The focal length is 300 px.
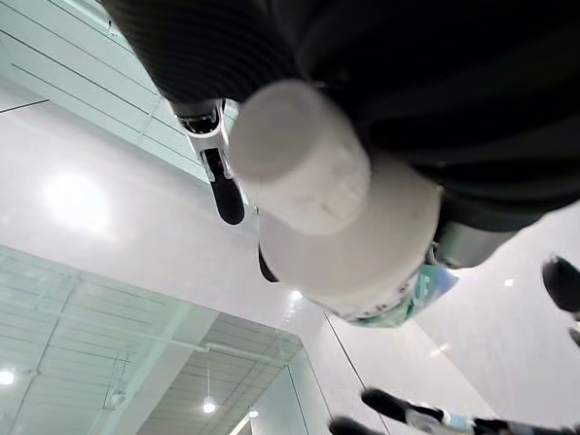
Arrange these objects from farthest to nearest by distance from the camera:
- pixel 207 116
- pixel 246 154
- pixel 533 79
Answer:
pixel 207 116
pixel 246 154
pixel 533 79

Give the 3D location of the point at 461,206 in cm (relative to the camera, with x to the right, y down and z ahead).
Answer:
(3.9, -0.2, 6.8)

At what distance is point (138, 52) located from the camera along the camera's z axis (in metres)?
0.081

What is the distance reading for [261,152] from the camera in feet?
0.215

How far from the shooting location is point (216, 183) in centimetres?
18.0

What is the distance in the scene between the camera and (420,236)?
72 millimetres

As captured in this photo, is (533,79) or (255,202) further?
(255,202)

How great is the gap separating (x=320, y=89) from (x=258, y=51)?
0.020m

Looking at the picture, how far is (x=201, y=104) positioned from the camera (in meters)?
0.095

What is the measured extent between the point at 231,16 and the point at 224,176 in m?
0.104

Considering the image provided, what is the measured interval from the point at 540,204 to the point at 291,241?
0.053 m

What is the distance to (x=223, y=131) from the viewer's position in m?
0.138

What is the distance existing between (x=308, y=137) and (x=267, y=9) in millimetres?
30

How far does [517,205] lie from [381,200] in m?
0.027

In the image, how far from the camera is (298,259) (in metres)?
0.082

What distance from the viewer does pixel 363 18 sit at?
5.4 centimetres

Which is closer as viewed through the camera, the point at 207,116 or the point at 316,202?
the point at 316,202

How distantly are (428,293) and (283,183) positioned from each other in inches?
3.18

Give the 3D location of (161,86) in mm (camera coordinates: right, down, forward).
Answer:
(-36, -37, 90)

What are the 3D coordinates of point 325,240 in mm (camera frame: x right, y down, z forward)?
(9, 6, 74)

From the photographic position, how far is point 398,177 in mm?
67

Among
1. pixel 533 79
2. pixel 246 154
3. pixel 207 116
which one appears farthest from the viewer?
pixel 207 116
